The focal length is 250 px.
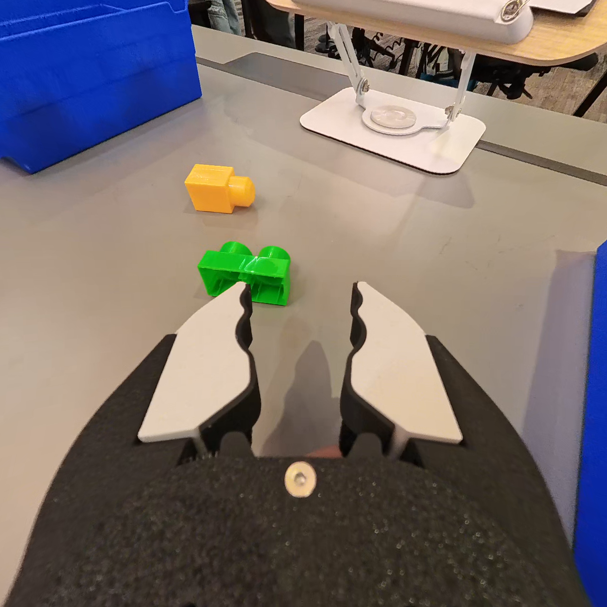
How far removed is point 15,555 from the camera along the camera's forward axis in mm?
123

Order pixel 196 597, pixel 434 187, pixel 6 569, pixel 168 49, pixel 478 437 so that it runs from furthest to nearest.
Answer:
pixel 168 49 → pixel 434 187 → pixel 6 569 → pixel 478 437 → pixel 196 597

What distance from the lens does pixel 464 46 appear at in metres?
0.21

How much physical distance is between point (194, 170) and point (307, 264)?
5.64 inches

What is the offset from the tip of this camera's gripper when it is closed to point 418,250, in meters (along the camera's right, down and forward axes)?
(0.106, -0.039, 0.091)

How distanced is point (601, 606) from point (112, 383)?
0.27m

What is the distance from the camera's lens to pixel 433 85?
1.435 feet

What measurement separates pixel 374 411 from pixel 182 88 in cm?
49.7

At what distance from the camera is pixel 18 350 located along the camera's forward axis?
0.18 m

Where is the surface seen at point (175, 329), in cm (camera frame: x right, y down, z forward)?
(-9.5, 1.9, 18.9)

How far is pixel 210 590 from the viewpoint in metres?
0.04

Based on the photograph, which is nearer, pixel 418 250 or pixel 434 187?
pixel 418 250

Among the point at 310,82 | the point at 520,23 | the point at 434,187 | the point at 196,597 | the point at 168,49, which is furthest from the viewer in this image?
the point at 310,82

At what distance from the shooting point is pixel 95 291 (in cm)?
20.6

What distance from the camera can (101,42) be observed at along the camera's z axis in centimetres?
27.5

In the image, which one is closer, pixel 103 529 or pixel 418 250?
pixel 103 529

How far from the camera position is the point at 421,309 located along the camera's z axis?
0.20 metres

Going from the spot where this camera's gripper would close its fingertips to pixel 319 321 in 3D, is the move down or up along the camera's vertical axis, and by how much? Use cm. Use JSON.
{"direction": "down", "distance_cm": 2.4}

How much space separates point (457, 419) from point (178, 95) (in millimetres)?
504

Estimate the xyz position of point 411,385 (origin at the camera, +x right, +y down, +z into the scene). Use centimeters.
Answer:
(3.1, 2.4, 7.3)

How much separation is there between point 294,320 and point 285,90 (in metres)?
0.43

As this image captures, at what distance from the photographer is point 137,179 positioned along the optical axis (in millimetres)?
288

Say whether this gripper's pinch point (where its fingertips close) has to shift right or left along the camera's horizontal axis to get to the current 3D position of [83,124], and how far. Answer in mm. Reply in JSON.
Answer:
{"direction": "left", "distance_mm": 259}

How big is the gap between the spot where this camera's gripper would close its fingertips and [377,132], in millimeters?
315

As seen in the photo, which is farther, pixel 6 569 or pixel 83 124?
pixel 83 124

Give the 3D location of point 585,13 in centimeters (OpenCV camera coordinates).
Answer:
(18.8, -19.3, 17.0)

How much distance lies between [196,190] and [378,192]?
0.618 ft
